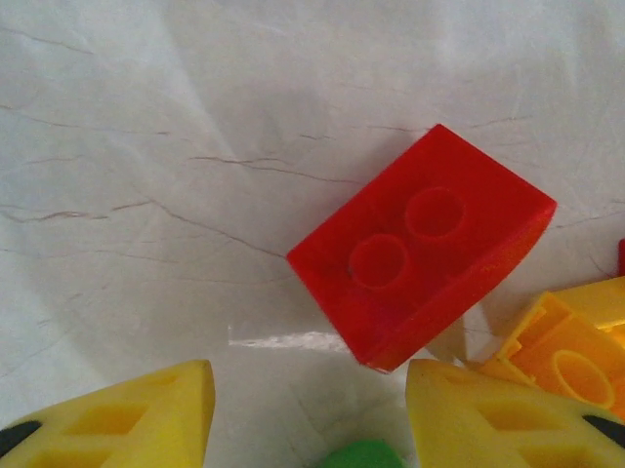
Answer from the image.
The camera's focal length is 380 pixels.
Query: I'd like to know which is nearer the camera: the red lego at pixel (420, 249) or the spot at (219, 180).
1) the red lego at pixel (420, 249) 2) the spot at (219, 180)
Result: 1
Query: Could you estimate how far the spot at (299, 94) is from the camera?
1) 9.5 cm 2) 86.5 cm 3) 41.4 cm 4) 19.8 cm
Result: 1
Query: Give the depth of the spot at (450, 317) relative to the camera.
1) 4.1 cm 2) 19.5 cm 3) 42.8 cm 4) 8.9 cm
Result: 4
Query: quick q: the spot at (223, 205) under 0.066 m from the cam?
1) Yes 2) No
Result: 2
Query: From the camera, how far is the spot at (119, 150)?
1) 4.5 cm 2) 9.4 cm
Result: 2
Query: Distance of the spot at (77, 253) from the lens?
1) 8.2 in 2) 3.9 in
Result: 2
